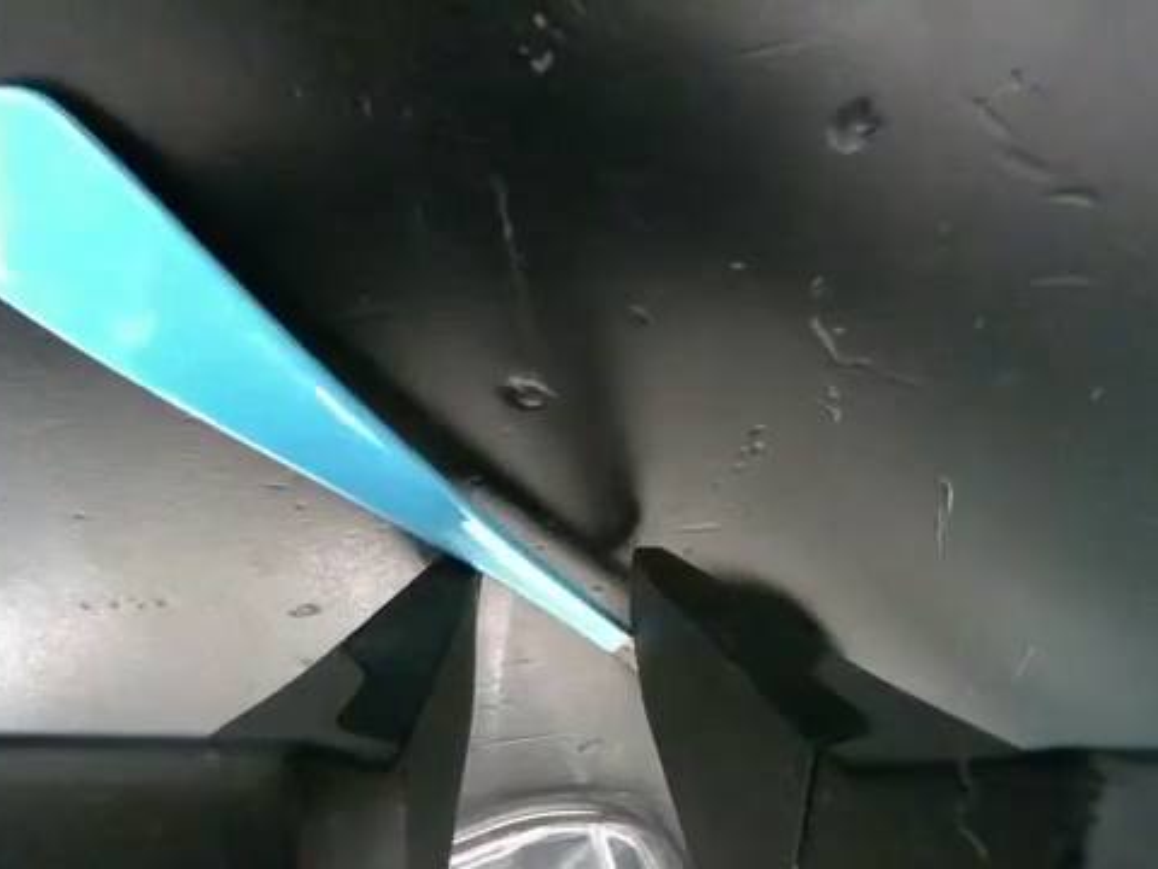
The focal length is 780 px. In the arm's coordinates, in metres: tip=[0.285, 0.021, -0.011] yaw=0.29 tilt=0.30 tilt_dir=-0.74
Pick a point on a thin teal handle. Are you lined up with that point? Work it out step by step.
Thin teal handle: at (39, 213)
Spot straight below the gripper: (549, 578)
Gap right in the image ≈ -0.052 m
Gap up in the image ≈ 0.054 m
Image right, in the arm's axes = (cos(yaw), sin(yaw)) = (cos(0.29), sin(0.29)) = (0.958, 0.286)
Image up, in the arm's axes = (-sin(yaw), cos(yaw)) = (-0.286, 0.958)
Move = gap right · image right + gap up · image up = -0.052 · (0.958, 0.286) + 0.054 · (-0.286, 0.958) = (-0.065, 0.037) m
Goal = tip + move = (0.285, 0.021) + (-0.065, 0.037) = (0.220, 0.058) m
Length of the move = √((-0.065)² + 0.037²) = 0.075 m
Lined up (within 0.02 m)? 0.075 ≥ 0.02, so no
